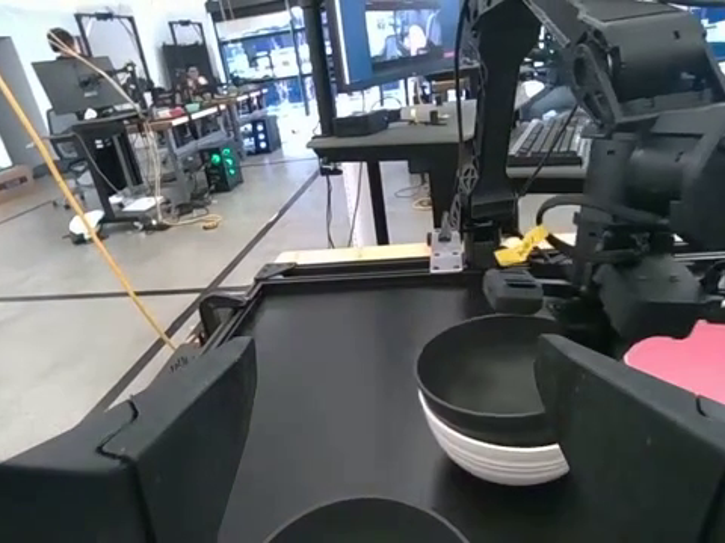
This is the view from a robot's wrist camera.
Query: how much to move the arm left or right and up or down so it lines up with the white bowl at (502, 450)
Result: right 0.095 m and down 0.182 m
Query: Project the fingertip-to-white bowl at (502, 450) vector onto the approach axis: how long is it?
Result: 0.190 m
